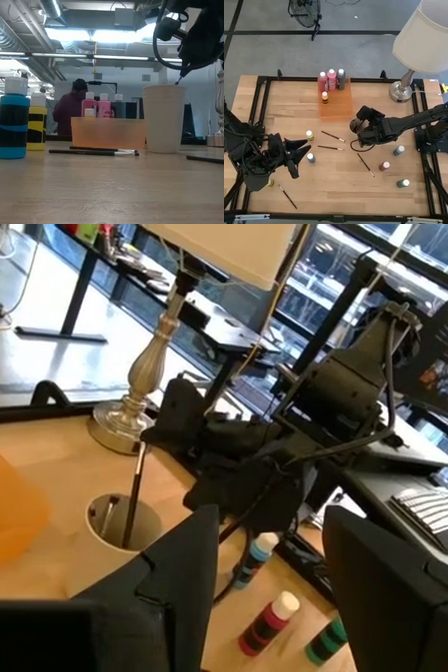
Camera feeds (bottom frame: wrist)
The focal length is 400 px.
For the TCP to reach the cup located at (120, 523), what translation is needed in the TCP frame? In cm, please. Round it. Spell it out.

Left by fourteen centimetres, down by eighteen centimetres, forward by thirty-one centimetres.

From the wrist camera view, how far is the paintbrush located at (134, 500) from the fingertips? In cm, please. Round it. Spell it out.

Thirty-seven centimetres.

